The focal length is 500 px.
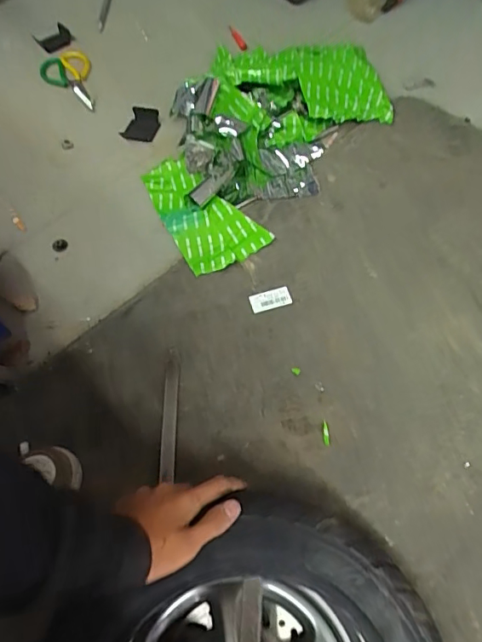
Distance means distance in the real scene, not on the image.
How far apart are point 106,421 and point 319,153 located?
60.9cm

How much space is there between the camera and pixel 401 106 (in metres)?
1.00

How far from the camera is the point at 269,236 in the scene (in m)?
0.81

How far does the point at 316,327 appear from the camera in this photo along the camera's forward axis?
2.405ft

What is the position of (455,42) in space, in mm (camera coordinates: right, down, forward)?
(448, -582, 1038)

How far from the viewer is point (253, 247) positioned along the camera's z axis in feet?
2.65

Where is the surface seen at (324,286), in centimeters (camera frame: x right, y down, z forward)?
(12.8, -5.3, 76.3)

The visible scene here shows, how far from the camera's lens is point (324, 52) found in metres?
0.97

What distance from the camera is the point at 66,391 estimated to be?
71.0 centimetres

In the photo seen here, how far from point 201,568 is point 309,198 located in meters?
0.61

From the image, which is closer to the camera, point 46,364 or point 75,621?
point 75,621

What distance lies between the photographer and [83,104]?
1.06 metres

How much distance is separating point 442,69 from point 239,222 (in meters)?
0.60

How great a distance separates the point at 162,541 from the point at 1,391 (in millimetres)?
374

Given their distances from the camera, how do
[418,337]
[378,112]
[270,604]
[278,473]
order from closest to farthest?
[270,604]
[278,473]
[418,337]
[378,112]

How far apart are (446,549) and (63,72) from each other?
3.808 ft

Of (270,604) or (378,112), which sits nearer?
(270,604)

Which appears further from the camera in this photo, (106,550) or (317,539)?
(317,539)

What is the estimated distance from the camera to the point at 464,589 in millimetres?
553

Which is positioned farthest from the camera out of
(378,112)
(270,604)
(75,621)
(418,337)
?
(378,112)

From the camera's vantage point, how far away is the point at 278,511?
489 mm

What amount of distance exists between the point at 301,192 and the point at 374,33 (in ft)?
1.95

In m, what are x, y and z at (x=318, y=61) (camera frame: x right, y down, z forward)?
(0.149, -0.497, 0.951)
